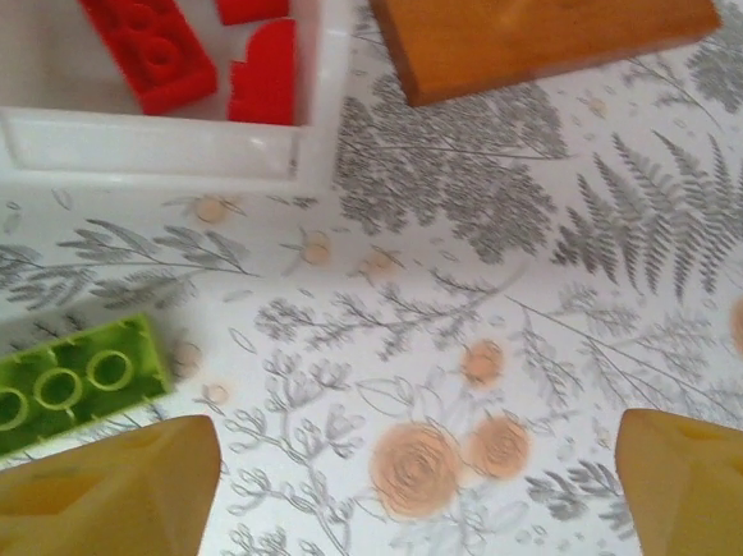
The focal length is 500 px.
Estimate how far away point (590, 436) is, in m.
0.243
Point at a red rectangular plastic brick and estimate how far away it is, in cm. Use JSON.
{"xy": [169, 70], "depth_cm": 19.5}
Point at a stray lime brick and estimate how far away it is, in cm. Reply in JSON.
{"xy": [64, 384], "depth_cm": 17.0}
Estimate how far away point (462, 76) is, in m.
0.243
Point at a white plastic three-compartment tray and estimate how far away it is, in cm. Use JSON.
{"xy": [74, 127], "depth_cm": 16.1}
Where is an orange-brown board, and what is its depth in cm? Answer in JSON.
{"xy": [469, 22], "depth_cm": 25.0}
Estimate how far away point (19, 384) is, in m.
0.166
